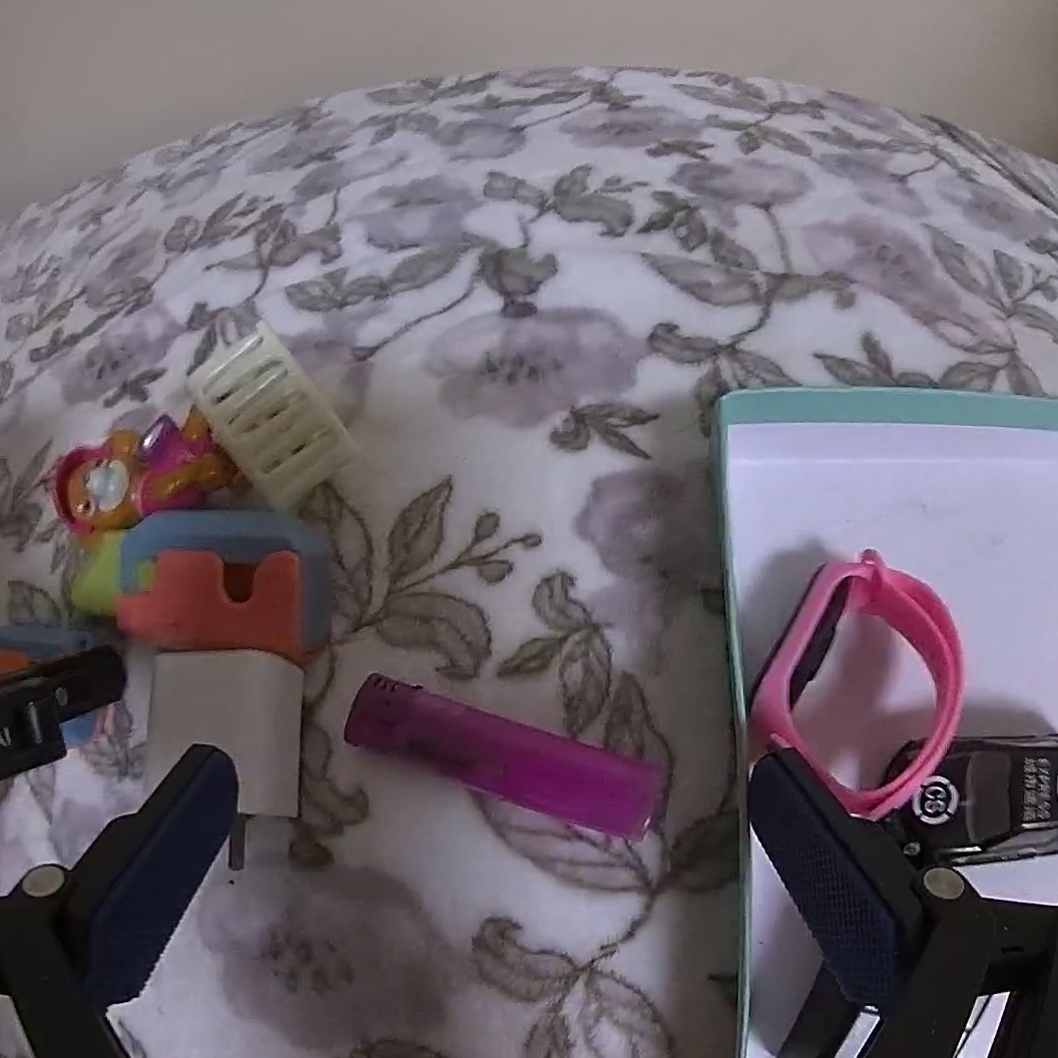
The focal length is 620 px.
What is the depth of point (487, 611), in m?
0.171
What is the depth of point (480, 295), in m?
0.221
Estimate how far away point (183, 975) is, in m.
0.139
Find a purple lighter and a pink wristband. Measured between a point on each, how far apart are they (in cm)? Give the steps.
Purple lighter: pixel (578, 783), depth ≈ 13.8 cm
Pink wristband: pixel (874, 589), depth ≈ 13.5 cm
Offset in the image plane ≈ 8.9 cm
Depth offset = 13.8 − 13.5 = 0.3 cm
Straight-line distance = √(offset in the image plane² + depth offset²) = √(8.9² + 0.3²) = 8.9 cm
